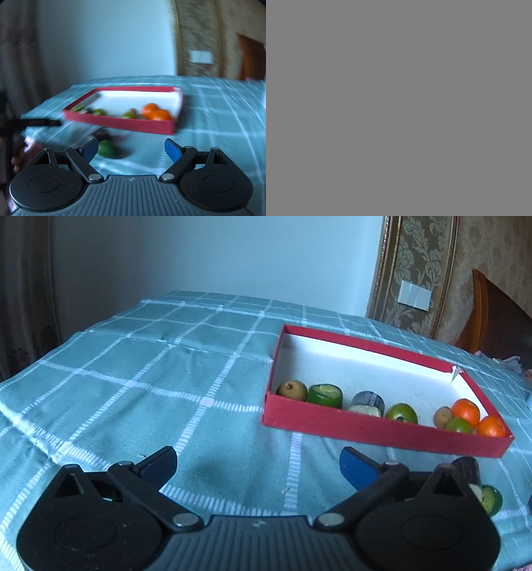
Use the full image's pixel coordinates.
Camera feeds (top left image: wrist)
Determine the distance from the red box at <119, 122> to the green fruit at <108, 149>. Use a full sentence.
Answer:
A string stretched from the red box at <119, 122> to the green fruit at <108, 149> would measure 81 mm.
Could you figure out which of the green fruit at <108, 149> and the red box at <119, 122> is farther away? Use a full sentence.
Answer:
Between the green fruit at <108, 149> and the red box at <119, 122>, the more distant from the lens is the red box.
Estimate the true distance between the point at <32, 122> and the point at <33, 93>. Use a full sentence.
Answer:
Between the point at <32, 122> and the point at <33, 93>, the distance is 1056 mm.
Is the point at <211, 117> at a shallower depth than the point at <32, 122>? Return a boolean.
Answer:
false
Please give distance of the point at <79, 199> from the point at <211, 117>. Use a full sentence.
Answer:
The straight-line distance between the point at <79, 199> and the point at <211, 117> is 307 mm.
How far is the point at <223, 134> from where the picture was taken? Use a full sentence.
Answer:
Measured from the camera, the point at <223, 134> is 199 mm away.
